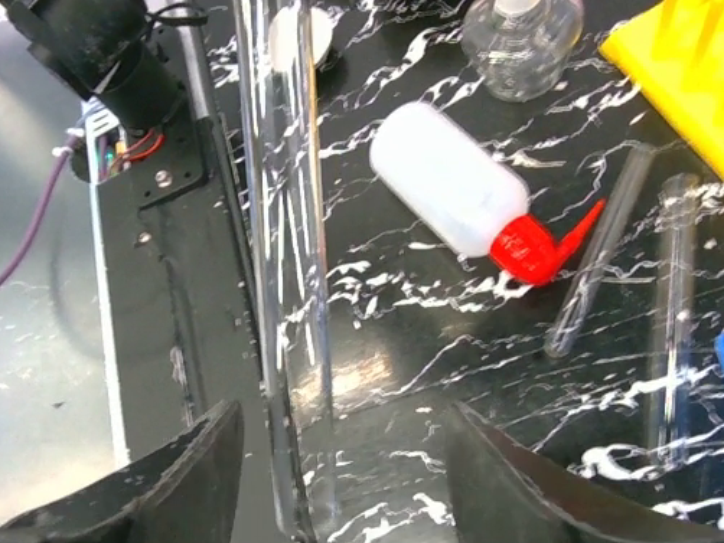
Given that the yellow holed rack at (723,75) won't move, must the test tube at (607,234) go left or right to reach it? Right
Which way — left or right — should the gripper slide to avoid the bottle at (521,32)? Left
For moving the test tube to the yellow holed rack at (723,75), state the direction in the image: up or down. Up
